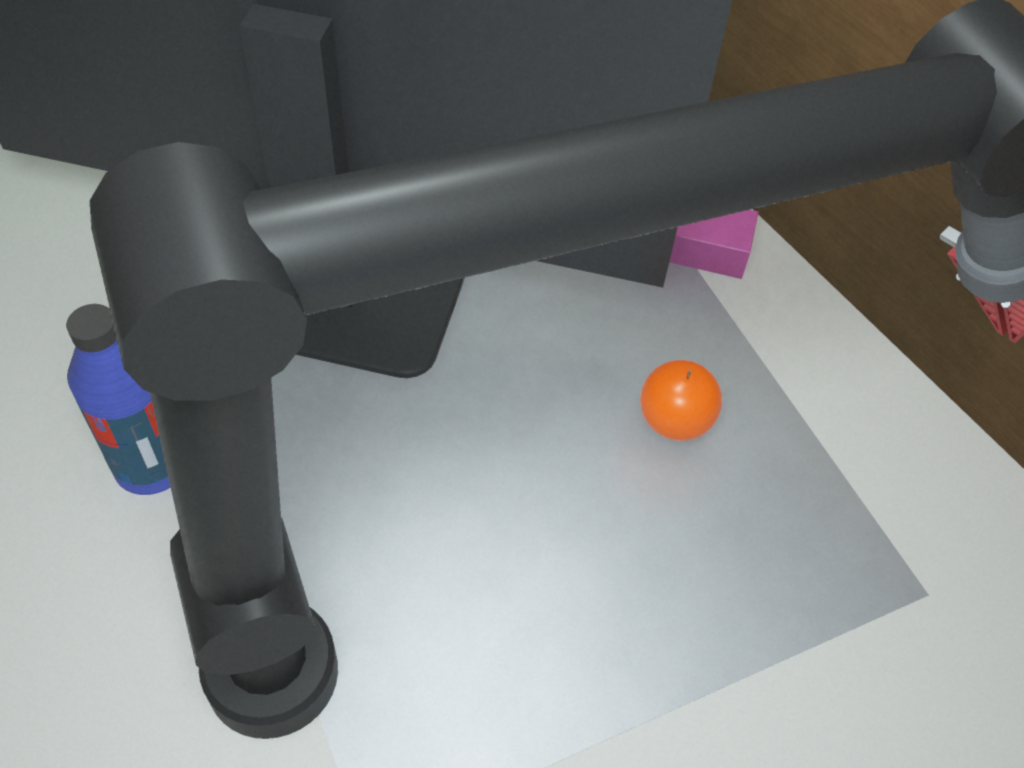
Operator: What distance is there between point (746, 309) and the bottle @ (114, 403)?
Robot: The direct distance between point (746, 309) and the bottle @ (114, 403) works out to 0.531 m.
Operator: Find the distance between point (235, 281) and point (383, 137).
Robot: distance from point (235, 281) to point (383, 137) is roughly 0.439 m
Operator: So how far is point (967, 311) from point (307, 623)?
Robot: The segment joining point (967, 311) and point (307, 623) has a length of 0.837 m.
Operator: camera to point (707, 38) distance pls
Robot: From the lens, point (707, 38) is about 0.665 m away.
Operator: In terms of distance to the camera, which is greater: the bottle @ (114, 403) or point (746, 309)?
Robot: From the camera's viewpoint, the farther of the bottle @ (114, 403) and point (746, 309) is point (746, 309).
